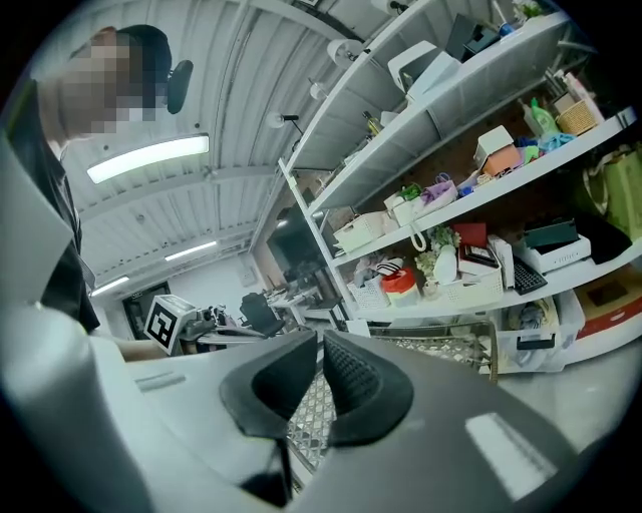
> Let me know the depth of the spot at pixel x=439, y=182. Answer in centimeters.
The spot at pixel x=439, y=182 is at a depth of 57 cm.
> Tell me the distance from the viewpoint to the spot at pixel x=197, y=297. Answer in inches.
The range from the camera to the spot at pixel x=197, y=297 is 137 in.
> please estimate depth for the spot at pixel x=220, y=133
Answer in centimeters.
The range from the camera to the spot at pixel x=220, y=133 is 126 cm.
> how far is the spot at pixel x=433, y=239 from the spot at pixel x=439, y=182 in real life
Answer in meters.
The distance separating the spot at pixel x=439, y=182 and the spot at pixel x=433, y=239 is roughly 0.30 m.
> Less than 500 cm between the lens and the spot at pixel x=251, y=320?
yes
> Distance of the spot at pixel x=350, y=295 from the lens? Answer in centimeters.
The camera sees the spot at pixel x=350, y=295 at a depth of 107 cm.
